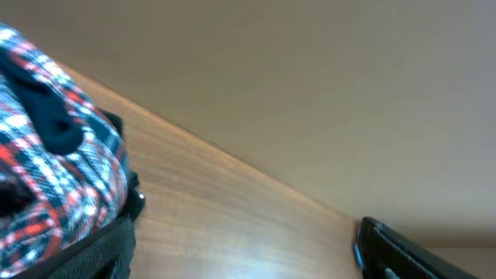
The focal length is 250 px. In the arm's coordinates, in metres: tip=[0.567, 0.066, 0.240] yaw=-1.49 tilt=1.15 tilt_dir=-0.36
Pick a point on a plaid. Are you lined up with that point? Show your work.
Plaid: at (76, 181)
Going straight down, the gripper lands at: (74, 259)
Gap right in the picture ≈ -0.038 m
Gap up in the picture ≈ 0.045 m
Picture right, in the arm's axes = (cos(yaw), sin(yaw)) = (cos(-1.49), sin(-1.49)) = (0.081, -0.997)
Picture up, in the arm's axes = (-sin(yaw), cos(yaw)) = (0.997, 0.081)
Move = gap right × picture right + gap up × picture up = -0.038 × (0.081, -0.997) + 0.045 × (0.997, 0.081) = (0.042, 0.042) m
Goal = tip + move = (0.567, 0.066) + (0.042, 0.042) = (0.609, 0.108) m
Distance to move = √(0.042² + 0.042²) = 0.059 m
Lined up (within 0.02 m)? 0.059 ≥ 0.02, so no
